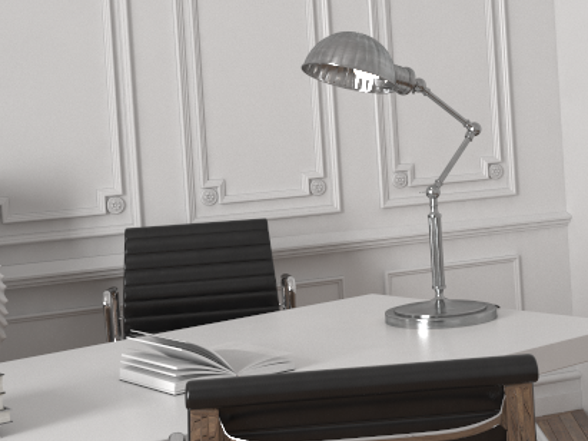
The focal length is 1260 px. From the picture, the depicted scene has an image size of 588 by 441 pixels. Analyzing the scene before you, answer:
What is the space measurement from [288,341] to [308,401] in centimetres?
116

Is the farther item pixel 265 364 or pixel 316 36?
pixel 316 36

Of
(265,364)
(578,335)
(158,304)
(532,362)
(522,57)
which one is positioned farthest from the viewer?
(522,57)

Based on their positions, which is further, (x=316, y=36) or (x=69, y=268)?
(x=316, y=36)

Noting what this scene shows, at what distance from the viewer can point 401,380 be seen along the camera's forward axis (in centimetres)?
169

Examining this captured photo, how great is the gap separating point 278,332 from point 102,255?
60.0 inches

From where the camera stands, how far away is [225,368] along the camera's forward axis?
2488 mm

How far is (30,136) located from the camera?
4.30m

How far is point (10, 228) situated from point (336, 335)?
173 centimetres

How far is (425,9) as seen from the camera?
4.81m

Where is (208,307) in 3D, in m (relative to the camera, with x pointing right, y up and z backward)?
(-0.28, -0.28, -4.17)

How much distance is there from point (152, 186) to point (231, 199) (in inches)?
11.4

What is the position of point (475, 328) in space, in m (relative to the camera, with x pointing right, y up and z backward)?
(0.42, -0.25, -2.90)

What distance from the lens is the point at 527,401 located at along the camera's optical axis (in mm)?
1744

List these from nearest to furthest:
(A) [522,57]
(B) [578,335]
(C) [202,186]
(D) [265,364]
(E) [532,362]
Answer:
(E) [532,362]
(D) [265,364]
(B) [578,335]
(C) [202,186]
(A) [522,57]

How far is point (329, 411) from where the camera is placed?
1750 millimetres

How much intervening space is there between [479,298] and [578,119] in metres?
0.81

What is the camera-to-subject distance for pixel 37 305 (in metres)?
4.34

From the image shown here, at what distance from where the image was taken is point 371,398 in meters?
1.75

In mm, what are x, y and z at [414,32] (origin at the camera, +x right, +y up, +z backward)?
(461, 721, -4795)

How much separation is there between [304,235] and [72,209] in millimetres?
857

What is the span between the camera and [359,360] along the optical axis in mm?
2635

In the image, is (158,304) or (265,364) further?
(158,304)
